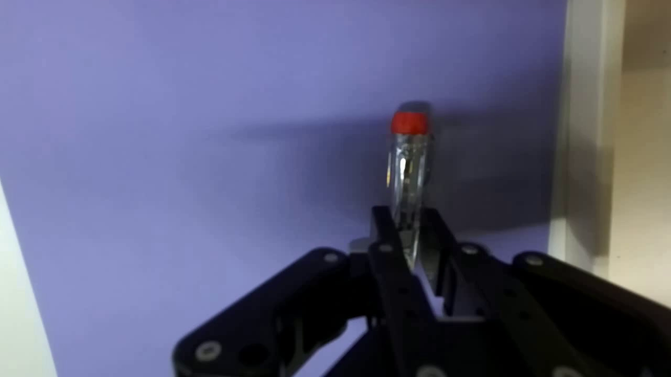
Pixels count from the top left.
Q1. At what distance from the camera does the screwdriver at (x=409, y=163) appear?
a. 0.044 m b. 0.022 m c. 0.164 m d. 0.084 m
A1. c.

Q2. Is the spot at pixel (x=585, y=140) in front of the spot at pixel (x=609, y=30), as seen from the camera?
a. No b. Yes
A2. a.

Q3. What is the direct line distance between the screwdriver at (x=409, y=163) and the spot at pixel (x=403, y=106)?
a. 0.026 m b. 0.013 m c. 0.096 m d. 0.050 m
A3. a.

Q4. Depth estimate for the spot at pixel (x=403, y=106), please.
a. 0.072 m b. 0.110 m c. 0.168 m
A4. c.

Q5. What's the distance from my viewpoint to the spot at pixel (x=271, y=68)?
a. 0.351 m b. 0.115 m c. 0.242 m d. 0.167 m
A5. d.

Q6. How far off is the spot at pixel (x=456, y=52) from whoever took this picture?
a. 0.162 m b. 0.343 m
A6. a.

